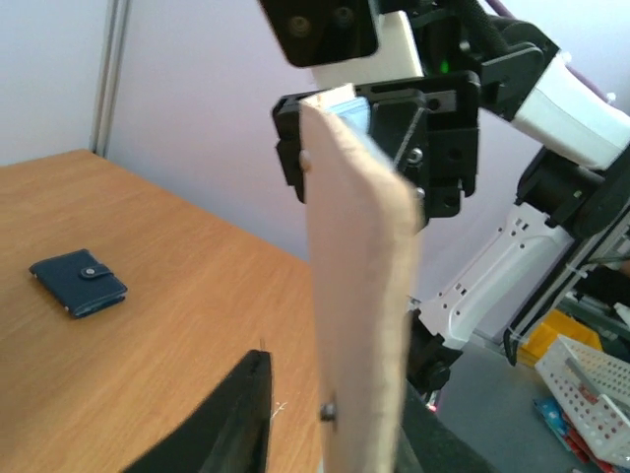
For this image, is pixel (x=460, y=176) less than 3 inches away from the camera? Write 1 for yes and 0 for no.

0

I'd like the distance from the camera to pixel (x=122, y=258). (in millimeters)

Around 610 millimeters

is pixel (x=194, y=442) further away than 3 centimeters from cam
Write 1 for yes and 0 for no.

1

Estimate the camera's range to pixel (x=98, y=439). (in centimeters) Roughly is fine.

Around 38 centimeters

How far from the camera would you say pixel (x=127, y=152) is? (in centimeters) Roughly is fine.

Around 88 centimeters

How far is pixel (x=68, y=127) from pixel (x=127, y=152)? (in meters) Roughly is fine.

Around 0.12 meters

